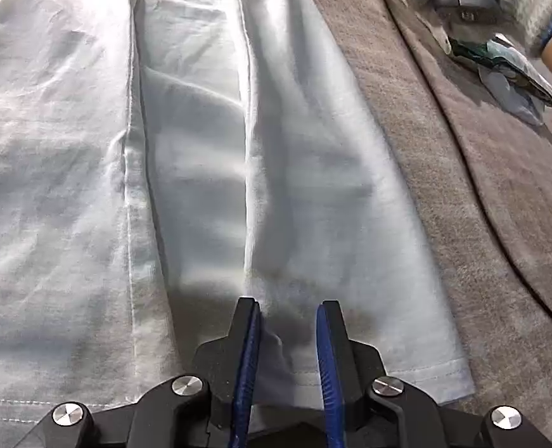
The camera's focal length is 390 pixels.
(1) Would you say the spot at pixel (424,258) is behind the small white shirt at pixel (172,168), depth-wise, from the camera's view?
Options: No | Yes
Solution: Yes
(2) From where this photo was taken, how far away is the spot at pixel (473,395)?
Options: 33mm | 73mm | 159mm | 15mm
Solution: 159mm
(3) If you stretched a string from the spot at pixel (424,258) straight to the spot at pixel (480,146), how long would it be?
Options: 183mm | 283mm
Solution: 183mm
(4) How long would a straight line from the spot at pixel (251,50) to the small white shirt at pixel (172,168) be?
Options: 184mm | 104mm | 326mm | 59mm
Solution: 104mm
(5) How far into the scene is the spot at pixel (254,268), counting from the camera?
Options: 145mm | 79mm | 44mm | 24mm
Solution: 145mm
